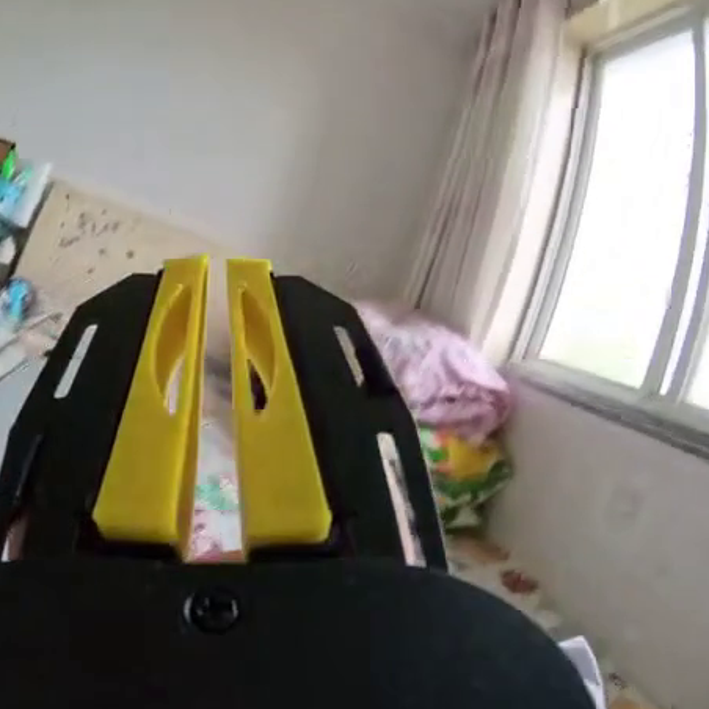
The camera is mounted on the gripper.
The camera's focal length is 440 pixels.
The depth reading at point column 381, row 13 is 7 ft.
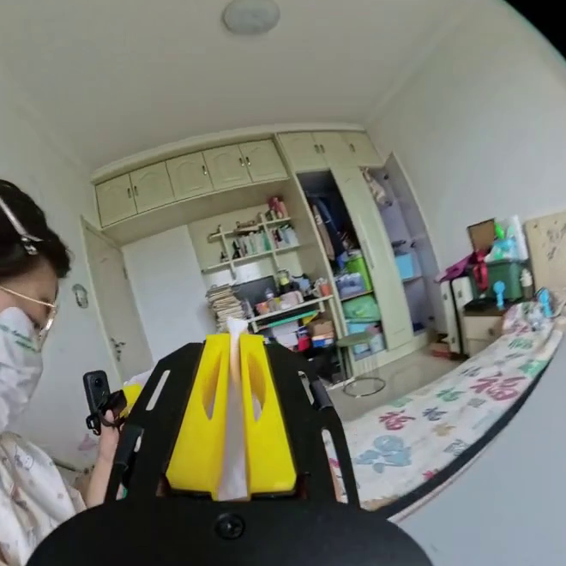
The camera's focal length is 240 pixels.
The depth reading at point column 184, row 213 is 9 ft.
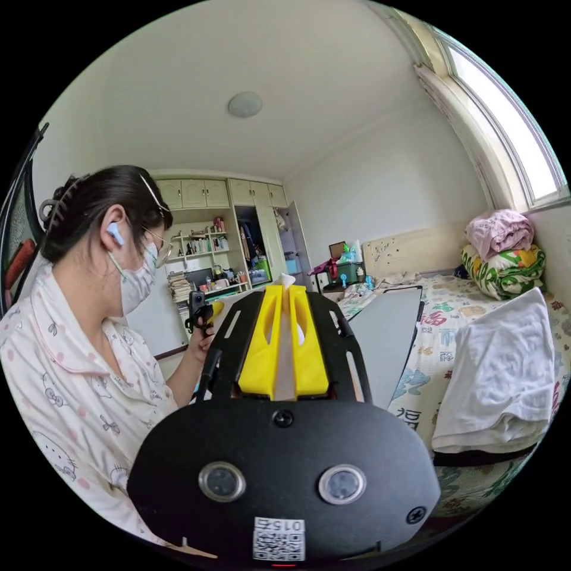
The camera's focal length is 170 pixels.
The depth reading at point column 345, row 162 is 7 ft.
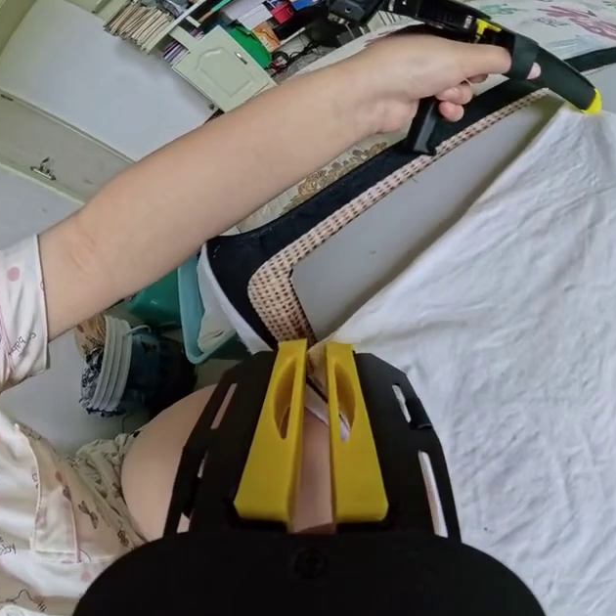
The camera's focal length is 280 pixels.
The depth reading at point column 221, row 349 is 2 ft.
